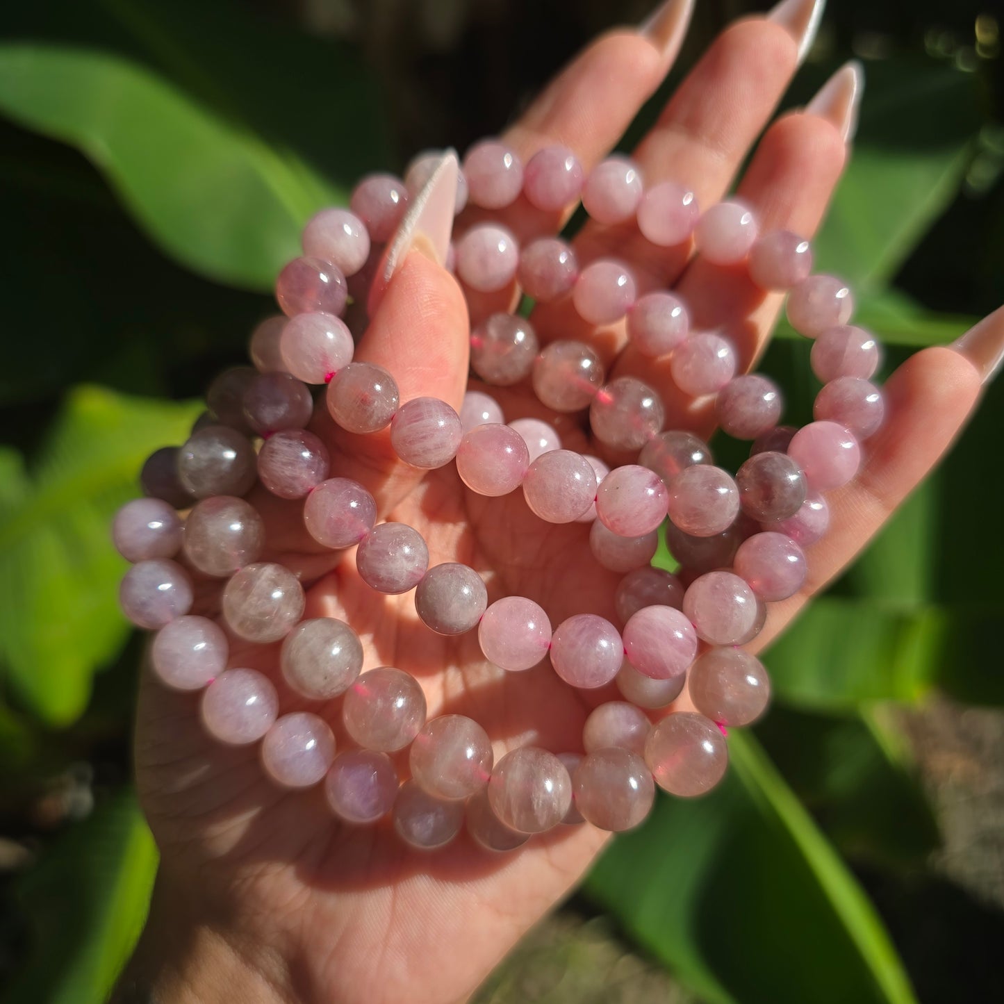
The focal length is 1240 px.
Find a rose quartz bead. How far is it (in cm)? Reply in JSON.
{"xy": [530, 790], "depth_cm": 14.5}
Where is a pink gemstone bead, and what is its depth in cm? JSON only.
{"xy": [687, 754], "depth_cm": 14.8}
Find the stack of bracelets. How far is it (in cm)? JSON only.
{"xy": [505, 460], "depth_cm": 15.4}
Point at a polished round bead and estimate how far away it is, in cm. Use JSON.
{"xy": [514, 634], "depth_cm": 15.2}
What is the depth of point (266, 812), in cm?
15.2
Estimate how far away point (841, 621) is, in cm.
20.8
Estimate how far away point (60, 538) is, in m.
0.20
